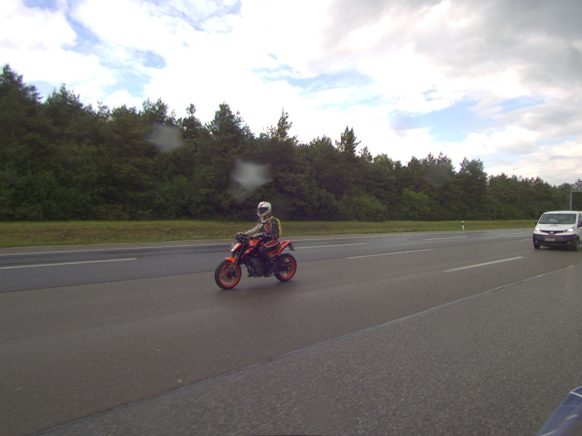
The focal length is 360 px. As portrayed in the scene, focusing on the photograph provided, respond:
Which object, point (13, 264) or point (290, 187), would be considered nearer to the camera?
point (13, 264)

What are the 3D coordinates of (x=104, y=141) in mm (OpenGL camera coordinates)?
(-15563, 6181, -30083)

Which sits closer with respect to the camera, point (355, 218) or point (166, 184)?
point (166, 184)

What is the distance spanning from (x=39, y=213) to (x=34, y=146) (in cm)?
507

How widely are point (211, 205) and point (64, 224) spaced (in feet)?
37.8

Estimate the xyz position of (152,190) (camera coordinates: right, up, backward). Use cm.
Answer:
(-1129, 219, -2946)

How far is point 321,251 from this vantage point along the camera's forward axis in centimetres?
1448

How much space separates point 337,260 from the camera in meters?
11.6

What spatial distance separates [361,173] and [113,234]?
131 feet

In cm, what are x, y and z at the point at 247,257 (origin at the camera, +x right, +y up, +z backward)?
(-88, -78, -744)

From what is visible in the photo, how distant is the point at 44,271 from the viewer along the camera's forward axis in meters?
8.89

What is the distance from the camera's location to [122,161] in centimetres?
2757

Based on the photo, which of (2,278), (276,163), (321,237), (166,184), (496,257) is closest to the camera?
(2,278)

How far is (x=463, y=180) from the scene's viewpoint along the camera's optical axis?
2481 inches

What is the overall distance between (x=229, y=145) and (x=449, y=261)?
23.9m

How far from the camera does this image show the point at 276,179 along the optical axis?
125 ft

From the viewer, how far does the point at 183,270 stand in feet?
31.2

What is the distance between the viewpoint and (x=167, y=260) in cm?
1121

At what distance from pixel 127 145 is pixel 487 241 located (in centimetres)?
2563

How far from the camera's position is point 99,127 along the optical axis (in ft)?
94.6

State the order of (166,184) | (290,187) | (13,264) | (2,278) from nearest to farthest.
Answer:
(2,278)
(13,264)
(166,184)
(290,187)

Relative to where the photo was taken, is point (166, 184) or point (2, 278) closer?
point (2, 278)

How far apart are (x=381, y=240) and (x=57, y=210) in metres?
21.1
